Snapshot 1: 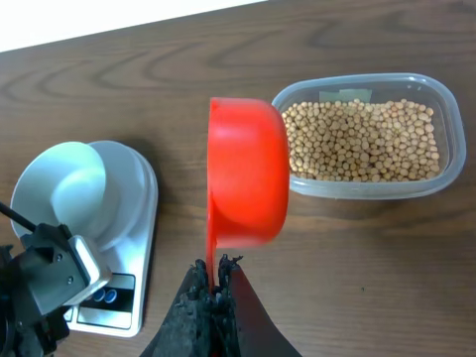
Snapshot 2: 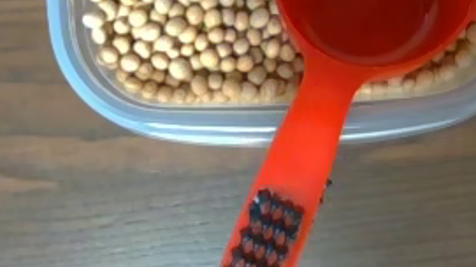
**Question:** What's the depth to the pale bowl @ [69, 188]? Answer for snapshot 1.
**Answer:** 37.0 cm

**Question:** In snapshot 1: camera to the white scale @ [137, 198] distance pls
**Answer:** 34.9 cm

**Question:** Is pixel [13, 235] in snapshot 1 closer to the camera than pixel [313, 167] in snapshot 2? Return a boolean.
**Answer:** false

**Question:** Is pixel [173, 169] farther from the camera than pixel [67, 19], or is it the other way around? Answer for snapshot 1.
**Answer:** pixel [67, 19]

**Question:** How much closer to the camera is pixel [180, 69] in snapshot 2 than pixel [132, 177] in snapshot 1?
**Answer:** 16.2 cm

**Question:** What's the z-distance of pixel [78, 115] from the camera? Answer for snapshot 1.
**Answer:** 46.9 cm

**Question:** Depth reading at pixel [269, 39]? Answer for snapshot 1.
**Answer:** 45.2 cm

